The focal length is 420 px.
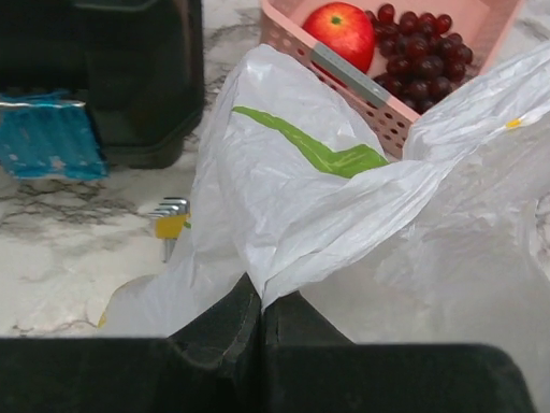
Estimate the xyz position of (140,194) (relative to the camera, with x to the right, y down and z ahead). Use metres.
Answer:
(-0.123, -0.011, 0.388)

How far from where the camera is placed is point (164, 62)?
9.54 inches

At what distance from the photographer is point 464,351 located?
1.32 inches

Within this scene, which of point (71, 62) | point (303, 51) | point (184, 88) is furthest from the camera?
point (303, 51)

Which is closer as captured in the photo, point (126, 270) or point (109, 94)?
point (109, 94)

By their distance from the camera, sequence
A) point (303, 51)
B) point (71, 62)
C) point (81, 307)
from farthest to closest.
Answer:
point (303, 51) → point (81, 307) → point (71, 62)

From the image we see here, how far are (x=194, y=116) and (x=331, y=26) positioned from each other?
0.559 ft

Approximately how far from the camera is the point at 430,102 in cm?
40.6

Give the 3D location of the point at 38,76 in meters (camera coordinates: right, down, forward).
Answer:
(-0.133, -0.073, 0.240)

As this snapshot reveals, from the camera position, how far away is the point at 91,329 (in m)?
0.35

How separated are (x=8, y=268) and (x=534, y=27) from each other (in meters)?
0.67

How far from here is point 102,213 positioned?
1.235ft

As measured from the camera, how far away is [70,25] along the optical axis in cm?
21.1

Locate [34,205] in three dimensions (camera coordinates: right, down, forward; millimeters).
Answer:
(-208, 0, 368)

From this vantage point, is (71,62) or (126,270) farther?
(126,270)

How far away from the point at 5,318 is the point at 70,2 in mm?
260

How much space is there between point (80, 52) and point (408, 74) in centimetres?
30.3

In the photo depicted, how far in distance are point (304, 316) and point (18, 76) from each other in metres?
0.23

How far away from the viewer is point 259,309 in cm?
10.1

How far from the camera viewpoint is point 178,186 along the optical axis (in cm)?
39.7

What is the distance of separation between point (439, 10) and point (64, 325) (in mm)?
537

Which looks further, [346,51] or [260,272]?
[346,51]

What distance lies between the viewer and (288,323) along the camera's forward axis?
0.298ft
